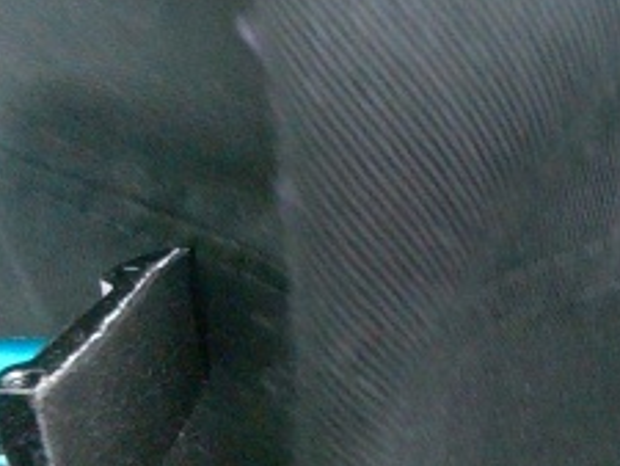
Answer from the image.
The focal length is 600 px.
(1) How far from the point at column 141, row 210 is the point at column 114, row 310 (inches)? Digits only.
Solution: 1
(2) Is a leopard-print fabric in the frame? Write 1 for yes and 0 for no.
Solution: 0
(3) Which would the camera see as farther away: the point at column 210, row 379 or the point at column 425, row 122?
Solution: point at column 210, row 379
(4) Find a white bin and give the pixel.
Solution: White bin not found
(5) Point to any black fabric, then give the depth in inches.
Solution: column 464, row 125, 3 inches
